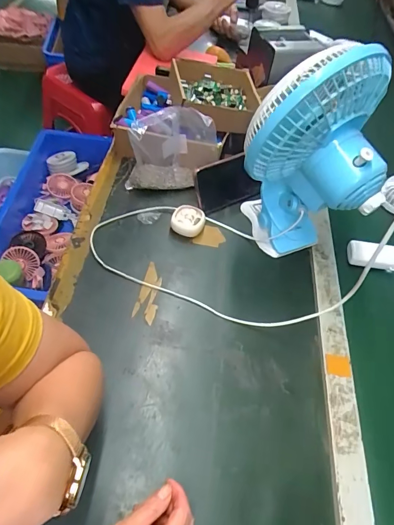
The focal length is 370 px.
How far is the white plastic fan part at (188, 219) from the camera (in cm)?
63.9
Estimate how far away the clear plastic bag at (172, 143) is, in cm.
65.1
